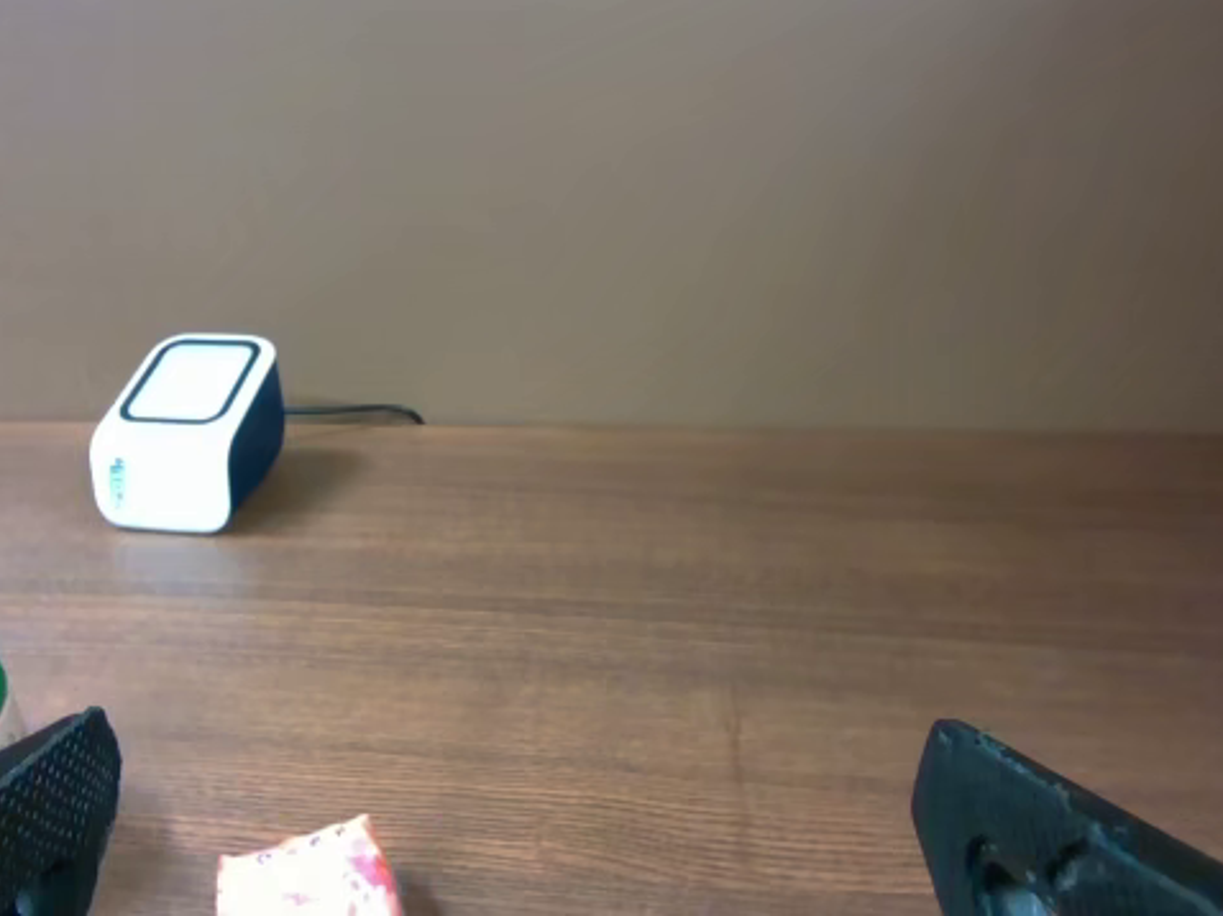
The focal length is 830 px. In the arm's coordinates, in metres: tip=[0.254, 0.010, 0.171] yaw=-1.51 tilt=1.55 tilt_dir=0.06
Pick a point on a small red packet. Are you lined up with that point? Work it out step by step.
Small red packet: at (323, 876)
Spot straight below the gripper: below the image
Offset right in the image ≈ -0.062 m
Offset up in the image ≈ 0.102 m
Image right, in the arm's axes = (cos(yaw), sin(yaw)) = (cos(-1.51), sin(-1.51)) = (0.061, -0.998)
Image up, in the arm's axes = (-sin(yaw), cos(yaw)) = (0.998, 0.061)
Move = offset right · image right + offset up · image up = -0.062 · (0.061, -0.998) + 0.102 · (0.998, 0.061) = (0.098, 0.068) m
Target = tip + move = (0.254, 0.010) + (0.098, 0.068) = (0.352, 0.078) m
Length of the move = √(0.098² + 0.068²) = 0.119 m
Lined up (within 0.02 m)? 0.119 ≥ 0.02, so no
